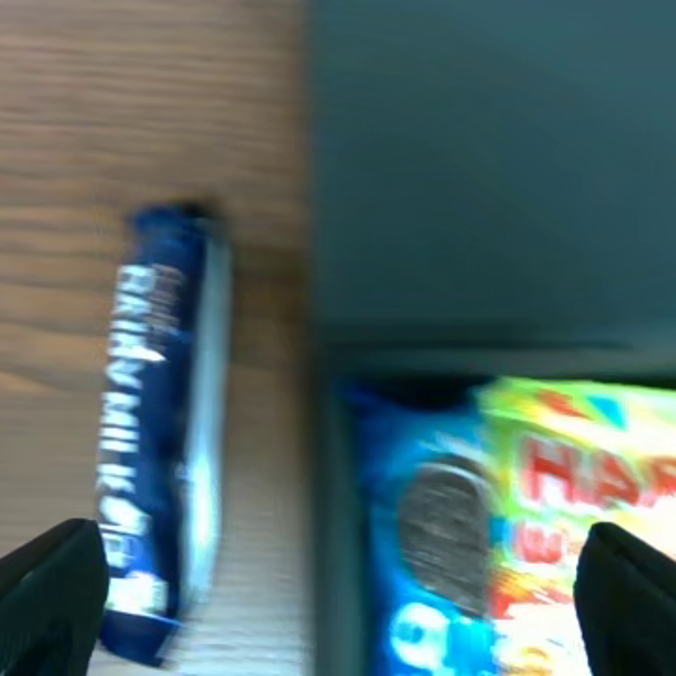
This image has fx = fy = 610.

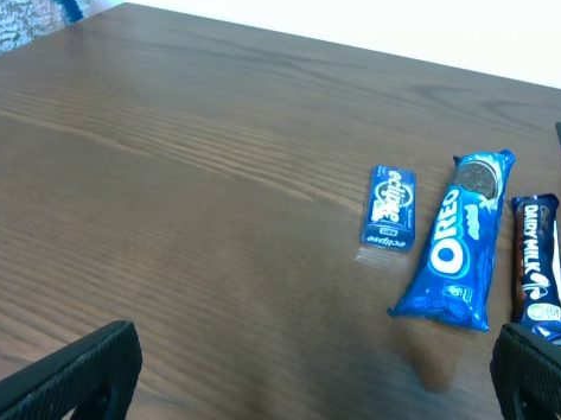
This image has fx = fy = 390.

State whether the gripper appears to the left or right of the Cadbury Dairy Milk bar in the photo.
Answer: left
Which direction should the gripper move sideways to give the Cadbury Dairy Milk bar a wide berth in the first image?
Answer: right
